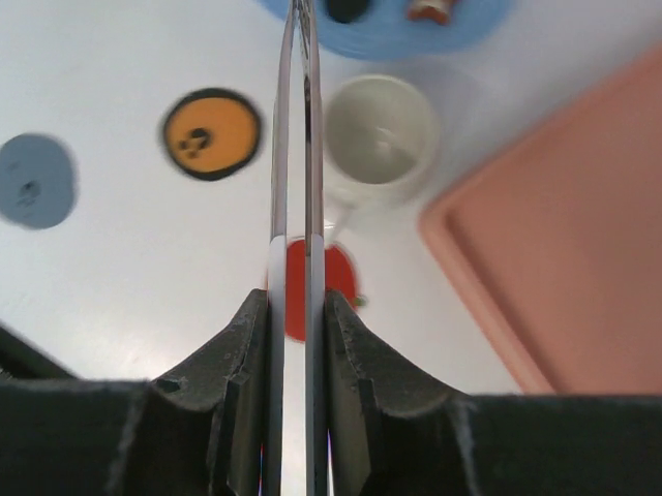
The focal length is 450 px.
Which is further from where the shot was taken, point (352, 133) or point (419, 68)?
point (419, 68)

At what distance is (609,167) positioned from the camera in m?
0.356

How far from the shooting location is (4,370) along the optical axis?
0.374 m

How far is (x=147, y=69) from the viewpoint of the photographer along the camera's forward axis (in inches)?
15.22

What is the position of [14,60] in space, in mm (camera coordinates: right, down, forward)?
(-292, -174, 391)

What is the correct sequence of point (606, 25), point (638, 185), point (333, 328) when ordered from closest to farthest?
point (333, 328) < point (638, 185) < point (606, 25)

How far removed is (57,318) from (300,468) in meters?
0.245

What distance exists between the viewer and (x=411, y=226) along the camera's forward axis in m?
0.372

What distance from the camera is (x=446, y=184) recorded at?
1.227 ft

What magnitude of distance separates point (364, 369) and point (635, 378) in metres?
0.352

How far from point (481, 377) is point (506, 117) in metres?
0.213

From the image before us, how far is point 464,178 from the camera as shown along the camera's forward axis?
1.213 feet

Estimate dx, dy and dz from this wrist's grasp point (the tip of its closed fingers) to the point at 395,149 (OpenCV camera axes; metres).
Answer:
(0.057, -0.088, 0.176)

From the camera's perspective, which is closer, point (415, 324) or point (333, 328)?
point (333, 328)

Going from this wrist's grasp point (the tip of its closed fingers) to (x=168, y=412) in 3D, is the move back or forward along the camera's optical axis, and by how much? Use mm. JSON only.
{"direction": "back", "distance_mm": 110}

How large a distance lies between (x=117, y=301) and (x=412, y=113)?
284mm

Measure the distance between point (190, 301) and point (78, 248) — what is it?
113 mm

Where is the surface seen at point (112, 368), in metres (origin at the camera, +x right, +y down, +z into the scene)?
(-0.188, 0.104, 0.371)

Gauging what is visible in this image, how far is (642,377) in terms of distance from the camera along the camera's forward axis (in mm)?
346

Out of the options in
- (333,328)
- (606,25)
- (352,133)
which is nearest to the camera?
(333,328)

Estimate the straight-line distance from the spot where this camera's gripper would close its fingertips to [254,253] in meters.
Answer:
0.232

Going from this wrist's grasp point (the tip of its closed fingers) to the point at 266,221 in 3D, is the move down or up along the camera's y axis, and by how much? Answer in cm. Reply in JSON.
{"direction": "up", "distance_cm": 3.9}

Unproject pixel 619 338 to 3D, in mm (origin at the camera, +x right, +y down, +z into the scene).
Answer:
(218, 69, 349)

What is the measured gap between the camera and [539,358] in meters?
0.349

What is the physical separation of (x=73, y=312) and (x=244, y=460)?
1.179 ft

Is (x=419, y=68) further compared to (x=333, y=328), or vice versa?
(x=419, y=68)

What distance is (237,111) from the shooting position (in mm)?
382
